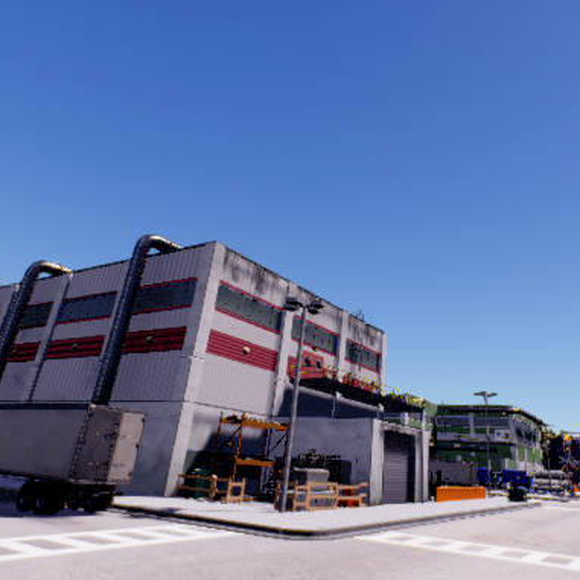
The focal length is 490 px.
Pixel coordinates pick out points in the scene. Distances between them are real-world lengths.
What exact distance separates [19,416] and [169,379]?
8.34 m

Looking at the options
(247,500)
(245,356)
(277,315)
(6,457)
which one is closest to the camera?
(6,457)

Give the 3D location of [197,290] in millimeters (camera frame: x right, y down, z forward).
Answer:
(-5606, -70, 32401)

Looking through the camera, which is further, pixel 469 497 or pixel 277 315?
pixel 469 497

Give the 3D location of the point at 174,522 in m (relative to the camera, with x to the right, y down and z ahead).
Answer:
(-4.17, 8.83, 20.55)

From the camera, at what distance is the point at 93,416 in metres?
21.5

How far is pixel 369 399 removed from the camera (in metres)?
45.4

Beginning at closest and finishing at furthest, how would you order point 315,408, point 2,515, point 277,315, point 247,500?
point 2,515 → point 247,500 → point 277,315 → point 315,408

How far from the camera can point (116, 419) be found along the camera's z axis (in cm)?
2175

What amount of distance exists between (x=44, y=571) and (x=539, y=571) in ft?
40.8

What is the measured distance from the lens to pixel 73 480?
2085 cm

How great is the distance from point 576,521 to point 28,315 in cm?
4425

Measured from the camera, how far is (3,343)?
41516 mm

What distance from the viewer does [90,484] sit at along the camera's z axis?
72.7 feet

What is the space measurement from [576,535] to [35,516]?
23346 millimetres

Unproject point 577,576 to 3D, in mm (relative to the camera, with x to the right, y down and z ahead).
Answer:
(8036, 7944, 13275)

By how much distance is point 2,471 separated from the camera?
23889mm

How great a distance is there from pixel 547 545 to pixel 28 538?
17.9 m

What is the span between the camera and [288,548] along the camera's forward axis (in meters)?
15.8

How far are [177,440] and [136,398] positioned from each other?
499cm

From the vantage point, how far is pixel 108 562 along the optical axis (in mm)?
12934

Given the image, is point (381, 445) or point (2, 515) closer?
point (2, 515)

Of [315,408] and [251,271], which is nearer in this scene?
[251,271]
